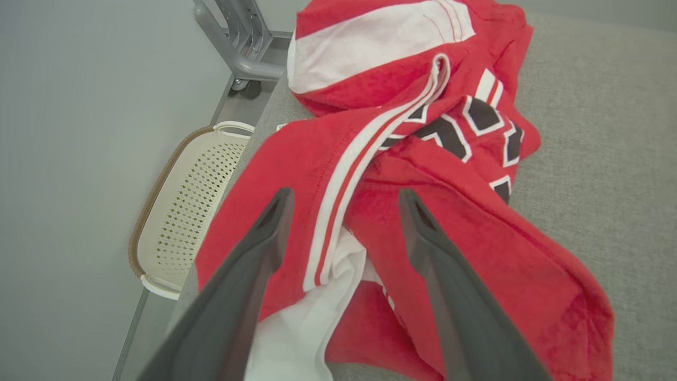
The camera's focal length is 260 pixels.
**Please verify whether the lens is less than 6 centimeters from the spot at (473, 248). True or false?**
False.

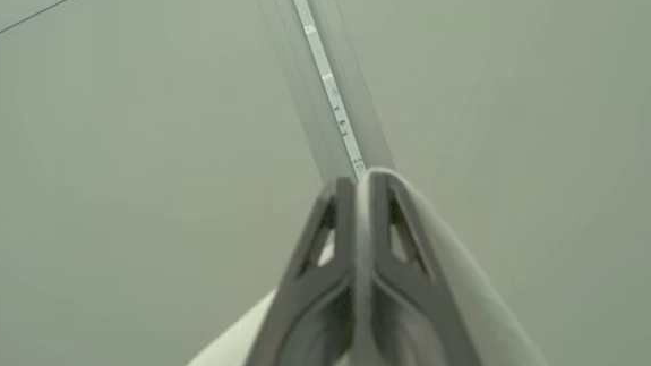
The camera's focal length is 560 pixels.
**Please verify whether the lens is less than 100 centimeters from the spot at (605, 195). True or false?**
True.

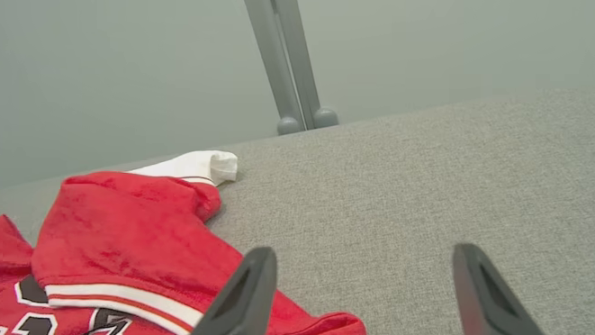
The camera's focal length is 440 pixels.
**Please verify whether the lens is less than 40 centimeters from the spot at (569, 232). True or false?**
True.

